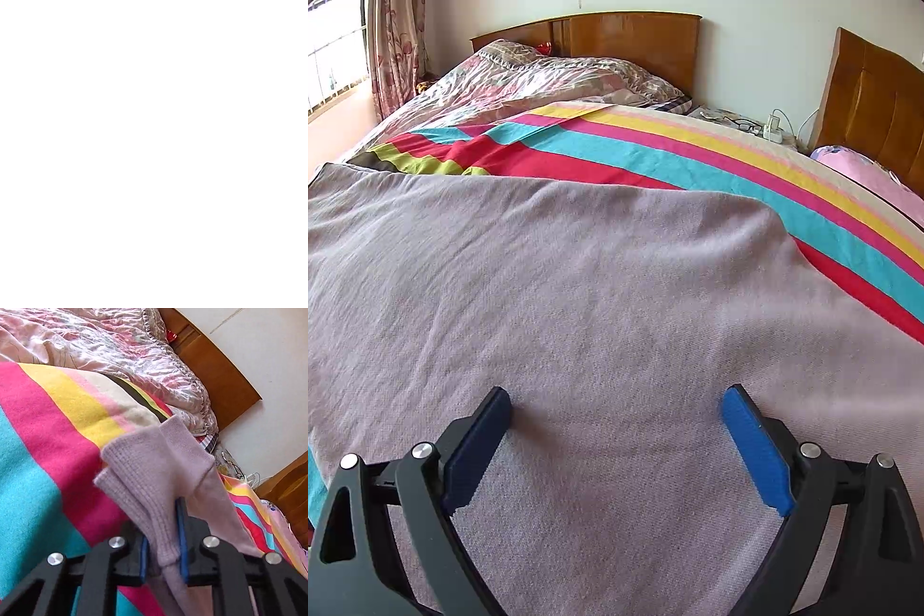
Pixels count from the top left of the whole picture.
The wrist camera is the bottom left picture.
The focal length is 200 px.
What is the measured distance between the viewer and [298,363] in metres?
1.17

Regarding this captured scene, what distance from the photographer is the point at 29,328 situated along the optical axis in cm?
31.9

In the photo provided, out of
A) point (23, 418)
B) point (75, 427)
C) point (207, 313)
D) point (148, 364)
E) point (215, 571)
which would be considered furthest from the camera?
point (207, 313)

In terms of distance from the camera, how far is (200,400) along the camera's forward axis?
125.0 centimetres

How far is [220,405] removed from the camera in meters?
1.49

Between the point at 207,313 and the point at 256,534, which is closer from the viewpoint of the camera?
the point at 256,534

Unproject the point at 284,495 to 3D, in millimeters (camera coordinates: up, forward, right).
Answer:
(-293, 1429, 1088)

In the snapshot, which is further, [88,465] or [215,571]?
[88,465]

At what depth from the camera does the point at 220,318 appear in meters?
1.27

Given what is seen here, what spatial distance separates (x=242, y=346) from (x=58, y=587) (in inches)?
68.05

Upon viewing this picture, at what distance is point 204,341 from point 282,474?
1280 mm

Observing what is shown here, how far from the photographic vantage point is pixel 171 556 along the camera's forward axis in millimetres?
84

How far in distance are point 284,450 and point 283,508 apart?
1.635ft

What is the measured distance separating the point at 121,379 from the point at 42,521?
0.27 m

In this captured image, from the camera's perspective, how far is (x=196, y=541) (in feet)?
0.26

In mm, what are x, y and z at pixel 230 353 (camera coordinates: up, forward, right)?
(861, 1354, 597)

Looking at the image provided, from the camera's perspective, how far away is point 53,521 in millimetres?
100
